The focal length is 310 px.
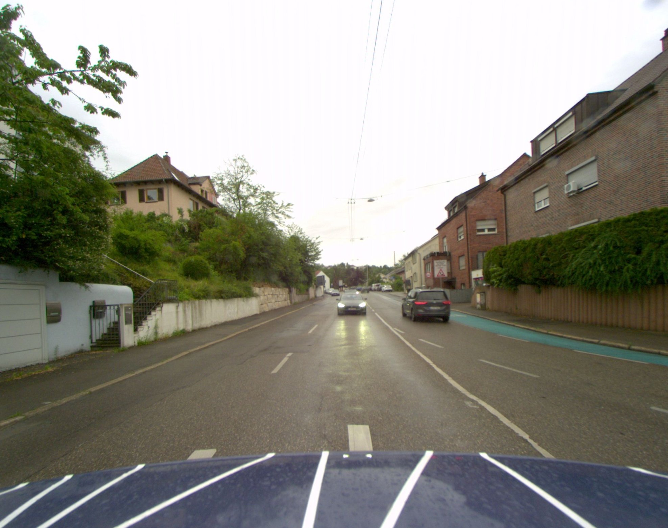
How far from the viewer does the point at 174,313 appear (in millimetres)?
12453

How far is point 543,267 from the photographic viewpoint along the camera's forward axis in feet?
45.1

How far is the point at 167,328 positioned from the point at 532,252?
53.0 feet

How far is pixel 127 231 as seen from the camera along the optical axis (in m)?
14.4

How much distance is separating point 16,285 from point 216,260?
42.8ft

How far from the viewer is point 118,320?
10735mm

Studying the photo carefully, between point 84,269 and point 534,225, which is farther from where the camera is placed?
point 534,225

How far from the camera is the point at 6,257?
7.48 meters

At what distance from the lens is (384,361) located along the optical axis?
7.31 m

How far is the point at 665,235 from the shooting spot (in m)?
9.88

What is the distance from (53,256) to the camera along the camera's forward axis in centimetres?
778

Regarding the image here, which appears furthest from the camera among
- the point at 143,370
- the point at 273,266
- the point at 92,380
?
the point at 273,266

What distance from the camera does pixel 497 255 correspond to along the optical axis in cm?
1766

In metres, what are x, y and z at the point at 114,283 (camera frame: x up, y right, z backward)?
(-0.75, -8.24, -11.32)

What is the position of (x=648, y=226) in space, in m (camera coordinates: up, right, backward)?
(1.15, 10.01, -10.27)

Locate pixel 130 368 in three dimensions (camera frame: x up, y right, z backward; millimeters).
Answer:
(-2704, -5249, -7536)

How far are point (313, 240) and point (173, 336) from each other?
3633cm

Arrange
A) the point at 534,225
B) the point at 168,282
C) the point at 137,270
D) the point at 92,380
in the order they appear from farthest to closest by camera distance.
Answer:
the point at 534,225 → the point at 137,270 → the point at 168,282 → the point at 92,380

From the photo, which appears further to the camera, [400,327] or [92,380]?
[400,327]

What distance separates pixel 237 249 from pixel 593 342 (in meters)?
17.9

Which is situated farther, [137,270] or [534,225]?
[534,225]

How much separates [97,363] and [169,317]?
4.07m

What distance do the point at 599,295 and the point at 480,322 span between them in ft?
16.0
